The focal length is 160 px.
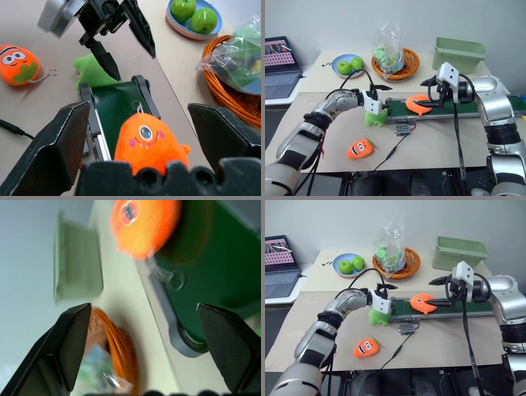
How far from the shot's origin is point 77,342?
0.076 m

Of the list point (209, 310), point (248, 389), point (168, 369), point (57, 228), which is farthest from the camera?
point (57, 228)

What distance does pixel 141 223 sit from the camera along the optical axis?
6.52 inches

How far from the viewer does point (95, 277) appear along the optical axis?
1.700 ft

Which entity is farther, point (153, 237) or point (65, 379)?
point (153, 237)

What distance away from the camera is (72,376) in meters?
0.071

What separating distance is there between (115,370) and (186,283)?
0.197m

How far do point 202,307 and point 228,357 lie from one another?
0.109 ft

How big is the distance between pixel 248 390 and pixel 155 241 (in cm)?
14.2

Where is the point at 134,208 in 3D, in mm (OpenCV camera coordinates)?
(4, -94, 167)

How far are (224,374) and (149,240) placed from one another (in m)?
0.136

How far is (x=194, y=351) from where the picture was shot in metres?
0.139

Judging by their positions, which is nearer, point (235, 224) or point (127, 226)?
point (235, 224)

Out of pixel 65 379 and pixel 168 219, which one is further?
pixel 168 219

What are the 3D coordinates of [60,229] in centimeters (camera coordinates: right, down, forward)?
(-21.3, -21.0, 48.5)

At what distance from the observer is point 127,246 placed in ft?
0.617

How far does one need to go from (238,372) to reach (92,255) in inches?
20.92

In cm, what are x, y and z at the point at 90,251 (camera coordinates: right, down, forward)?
(-13.5, -15.8, 53.8)

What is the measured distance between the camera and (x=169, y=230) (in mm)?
160

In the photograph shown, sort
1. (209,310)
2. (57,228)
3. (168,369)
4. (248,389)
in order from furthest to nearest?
(57,228), (168,369), (209,310), (248,389)

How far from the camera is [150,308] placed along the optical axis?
11.41 inches

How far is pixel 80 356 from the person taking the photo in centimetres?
8.2

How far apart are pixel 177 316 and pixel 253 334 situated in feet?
0.283
